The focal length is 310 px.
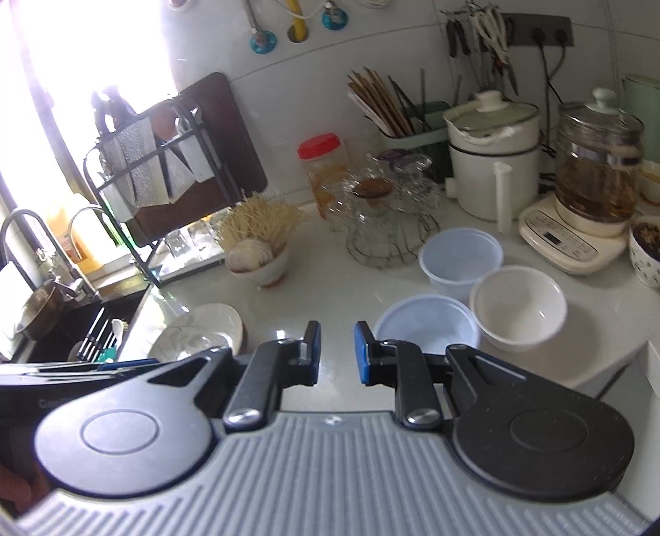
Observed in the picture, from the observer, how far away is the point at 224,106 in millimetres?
561

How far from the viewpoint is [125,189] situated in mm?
519

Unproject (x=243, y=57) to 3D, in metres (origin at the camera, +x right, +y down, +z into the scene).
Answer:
(-0.197, -0.423, 0.531)

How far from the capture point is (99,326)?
2.238 ft

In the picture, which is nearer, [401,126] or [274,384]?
[274,384]

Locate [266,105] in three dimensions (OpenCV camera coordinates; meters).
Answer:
(-0.151, -0.328, 0.603)

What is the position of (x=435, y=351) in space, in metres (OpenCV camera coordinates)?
(0.121, 0.116, 0.342)

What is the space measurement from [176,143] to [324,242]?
0.35 m

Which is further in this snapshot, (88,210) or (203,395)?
(88,210)

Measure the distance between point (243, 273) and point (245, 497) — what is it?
1.527 ft

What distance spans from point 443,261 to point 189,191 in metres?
0.52

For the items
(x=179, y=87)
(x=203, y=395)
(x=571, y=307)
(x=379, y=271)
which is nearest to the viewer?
(x=203, y=395)

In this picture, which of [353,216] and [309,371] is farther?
[353,216]

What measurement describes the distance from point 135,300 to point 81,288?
0.862 ft

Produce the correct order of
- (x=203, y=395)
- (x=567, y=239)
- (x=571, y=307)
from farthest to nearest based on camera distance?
(x=567, y=239), (x=571, y=307), (x=203, y=395)

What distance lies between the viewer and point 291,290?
51.5cm

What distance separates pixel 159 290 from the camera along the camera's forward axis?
2.154ft

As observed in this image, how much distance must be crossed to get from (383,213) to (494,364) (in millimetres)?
380

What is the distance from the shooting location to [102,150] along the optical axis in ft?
1.51

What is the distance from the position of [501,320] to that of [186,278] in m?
0.64

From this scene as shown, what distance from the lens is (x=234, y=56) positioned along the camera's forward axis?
1.734ft

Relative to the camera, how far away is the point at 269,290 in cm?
53.2

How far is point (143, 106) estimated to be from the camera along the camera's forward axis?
577 millimetres
